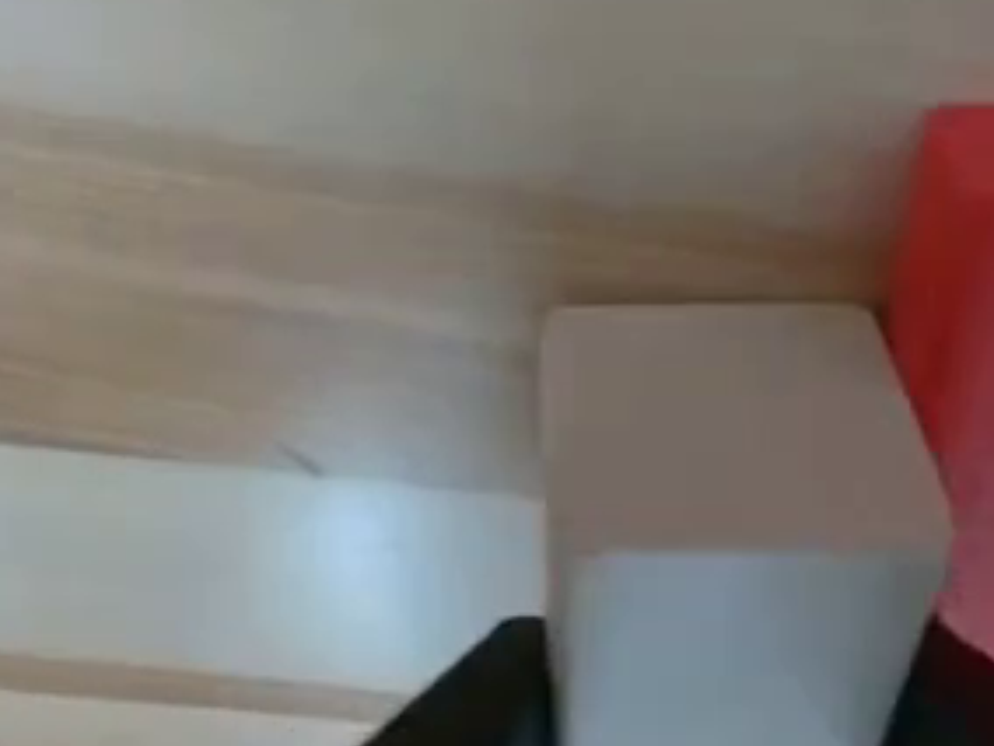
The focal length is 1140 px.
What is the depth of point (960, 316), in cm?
8.6
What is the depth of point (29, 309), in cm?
10.2
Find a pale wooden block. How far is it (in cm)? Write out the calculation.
Location: (740, 485)
Edges: (554, 620), (925, 612)
Size in pixels = sqrt((925 - 554)^2 + (620 - 612)^2) = 371 px
Actual size: about 2.7 cm
Distance from the camera = focal length * actual size / size in pixels = 1140 * 2.7 / 371 = 8.3 cm
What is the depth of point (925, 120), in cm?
9.1
